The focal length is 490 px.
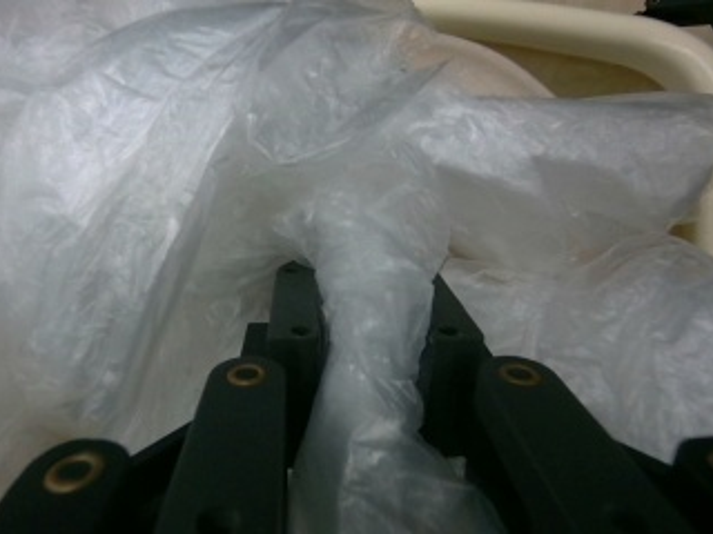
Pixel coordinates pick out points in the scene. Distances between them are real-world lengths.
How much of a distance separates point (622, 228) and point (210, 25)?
12.9 centimetres

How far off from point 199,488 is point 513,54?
13.8 centimetres

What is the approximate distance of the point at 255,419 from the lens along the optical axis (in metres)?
0.06

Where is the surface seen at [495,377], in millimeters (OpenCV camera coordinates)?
(20, 16, 73)

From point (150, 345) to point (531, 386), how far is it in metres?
0.10

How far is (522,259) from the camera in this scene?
13.6cm

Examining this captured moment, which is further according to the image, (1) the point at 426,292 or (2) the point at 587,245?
(2) the point at 587,245

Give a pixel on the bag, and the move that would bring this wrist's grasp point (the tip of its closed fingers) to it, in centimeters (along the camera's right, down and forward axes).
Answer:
(368, 334), offset (0.2, 0.4, -2.9)

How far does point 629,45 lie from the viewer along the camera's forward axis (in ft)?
0.42

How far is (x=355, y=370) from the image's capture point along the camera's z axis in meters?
0.08

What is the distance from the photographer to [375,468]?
2.80 inches

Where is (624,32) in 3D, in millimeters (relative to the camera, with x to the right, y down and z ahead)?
(67, -59, 127)

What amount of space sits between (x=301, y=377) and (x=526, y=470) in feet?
0.12

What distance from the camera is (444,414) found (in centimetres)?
8.2

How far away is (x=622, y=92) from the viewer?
0.13m

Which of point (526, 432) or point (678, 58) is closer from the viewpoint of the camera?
point (526, 432)

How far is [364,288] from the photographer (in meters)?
0.09

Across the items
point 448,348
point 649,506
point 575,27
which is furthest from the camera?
point 575,27
